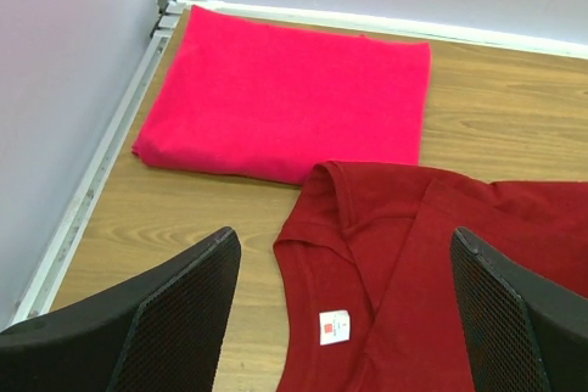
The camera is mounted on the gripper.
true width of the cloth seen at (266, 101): 26.6 centimeters
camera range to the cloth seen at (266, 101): 48.7 centimeters
